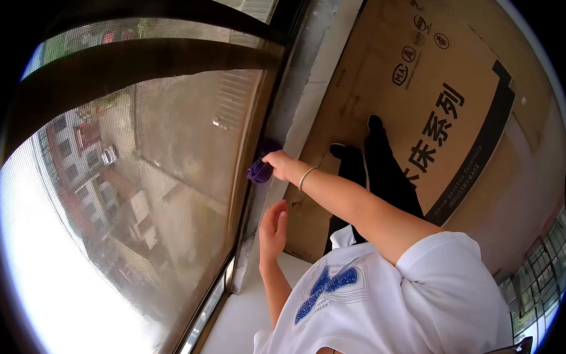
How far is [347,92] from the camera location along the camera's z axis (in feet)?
3.34

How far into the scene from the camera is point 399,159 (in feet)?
3.66

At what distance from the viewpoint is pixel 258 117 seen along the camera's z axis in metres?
0.49

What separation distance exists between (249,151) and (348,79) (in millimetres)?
829

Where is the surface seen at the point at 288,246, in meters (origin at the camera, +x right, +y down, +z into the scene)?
(0.052, 0.661, 1.736)

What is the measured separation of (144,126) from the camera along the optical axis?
6.78 metres

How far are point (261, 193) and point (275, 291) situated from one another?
40.4 centimetres

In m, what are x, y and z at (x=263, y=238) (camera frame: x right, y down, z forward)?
(-0.044, 0.133, 0.401)

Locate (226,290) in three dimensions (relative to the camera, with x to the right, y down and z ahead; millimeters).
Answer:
(-467, 908, 1301)

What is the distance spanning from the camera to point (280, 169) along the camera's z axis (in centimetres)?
46.8

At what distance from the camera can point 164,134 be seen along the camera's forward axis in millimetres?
6467

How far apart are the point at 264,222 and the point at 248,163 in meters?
0.22

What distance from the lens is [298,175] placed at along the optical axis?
43.0cm

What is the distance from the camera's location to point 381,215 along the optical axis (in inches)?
10.30

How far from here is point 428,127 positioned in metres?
0.94

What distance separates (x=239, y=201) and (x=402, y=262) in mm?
581
